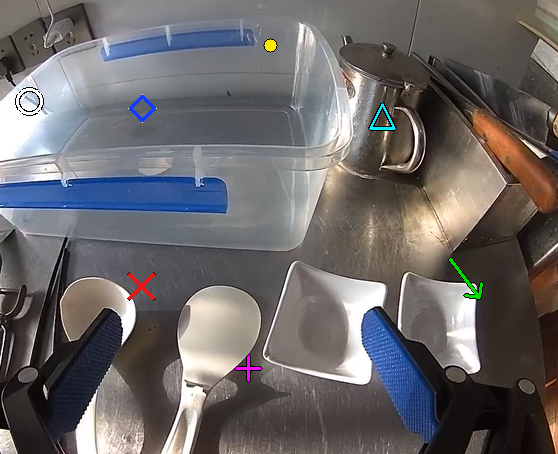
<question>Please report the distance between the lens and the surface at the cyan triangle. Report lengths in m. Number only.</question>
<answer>0.273</answer>
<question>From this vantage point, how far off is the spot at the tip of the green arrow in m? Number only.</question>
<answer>0.259</answer>
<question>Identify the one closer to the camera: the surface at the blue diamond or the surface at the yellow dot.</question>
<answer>surface at the yellow dot</answer>
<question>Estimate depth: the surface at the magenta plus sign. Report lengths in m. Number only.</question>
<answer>0.214</answer>
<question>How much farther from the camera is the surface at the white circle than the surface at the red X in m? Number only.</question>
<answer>0.040</answer>
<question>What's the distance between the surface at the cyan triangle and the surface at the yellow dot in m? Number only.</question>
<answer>0.198</answer>
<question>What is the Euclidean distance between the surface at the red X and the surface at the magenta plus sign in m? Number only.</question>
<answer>0.123</answer>
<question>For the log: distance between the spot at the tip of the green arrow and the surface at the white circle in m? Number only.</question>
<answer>0.624</answer>
